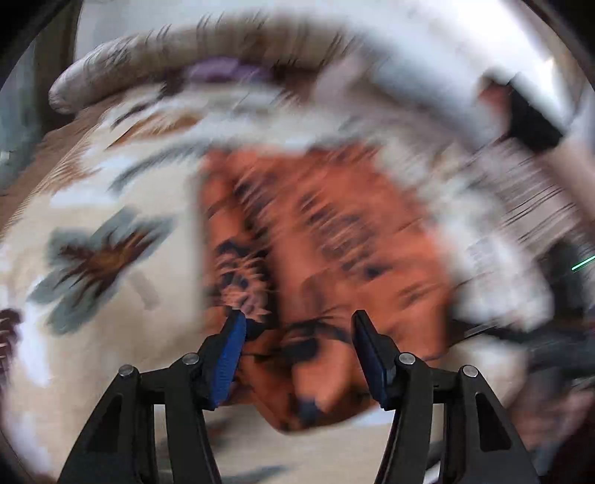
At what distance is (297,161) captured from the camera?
23.0 cm

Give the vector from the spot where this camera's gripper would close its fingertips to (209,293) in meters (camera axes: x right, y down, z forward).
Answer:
(-0.063, -0.008, 0.026)

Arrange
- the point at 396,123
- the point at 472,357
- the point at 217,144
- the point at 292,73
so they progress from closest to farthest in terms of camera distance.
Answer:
the point at 472,357
the point at 217,144
the point at 292,73
the point at 396,123

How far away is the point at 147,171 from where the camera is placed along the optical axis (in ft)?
0.72

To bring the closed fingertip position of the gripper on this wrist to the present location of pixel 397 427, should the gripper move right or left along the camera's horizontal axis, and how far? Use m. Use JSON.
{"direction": "right", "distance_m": 0.028}

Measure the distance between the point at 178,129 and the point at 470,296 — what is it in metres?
0.50

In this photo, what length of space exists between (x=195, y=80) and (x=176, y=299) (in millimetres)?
500

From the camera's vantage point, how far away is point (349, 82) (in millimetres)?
483

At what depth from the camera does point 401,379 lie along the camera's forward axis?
0.220 ft

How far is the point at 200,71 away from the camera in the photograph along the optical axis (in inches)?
13.37

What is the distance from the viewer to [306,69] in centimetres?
45.4

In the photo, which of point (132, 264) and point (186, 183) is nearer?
point (132, 264)

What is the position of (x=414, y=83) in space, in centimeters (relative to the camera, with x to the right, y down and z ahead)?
(32.4, -47.7, 43.2)

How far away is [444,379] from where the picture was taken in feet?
0.20

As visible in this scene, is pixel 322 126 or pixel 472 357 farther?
pixel 322 126

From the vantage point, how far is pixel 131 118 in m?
0.29

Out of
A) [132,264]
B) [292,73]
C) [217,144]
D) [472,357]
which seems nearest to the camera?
[132,264]

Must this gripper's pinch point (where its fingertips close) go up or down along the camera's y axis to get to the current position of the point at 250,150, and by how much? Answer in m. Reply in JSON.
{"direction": "up", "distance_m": 0.144}

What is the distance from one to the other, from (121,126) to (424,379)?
1.634 ft

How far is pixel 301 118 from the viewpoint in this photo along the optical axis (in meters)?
0.43

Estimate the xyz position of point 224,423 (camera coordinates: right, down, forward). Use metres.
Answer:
(-0.044, 0.100, 0.105)

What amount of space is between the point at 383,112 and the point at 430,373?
0.70 meters

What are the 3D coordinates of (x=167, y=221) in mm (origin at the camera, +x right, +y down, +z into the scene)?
(-118, -32, 183)

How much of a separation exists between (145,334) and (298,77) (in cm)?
63.6

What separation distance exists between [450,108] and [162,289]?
841 millimetres

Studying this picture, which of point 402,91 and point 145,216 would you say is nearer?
point 145,216

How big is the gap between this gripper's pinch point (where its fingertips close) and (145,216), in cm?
16.7
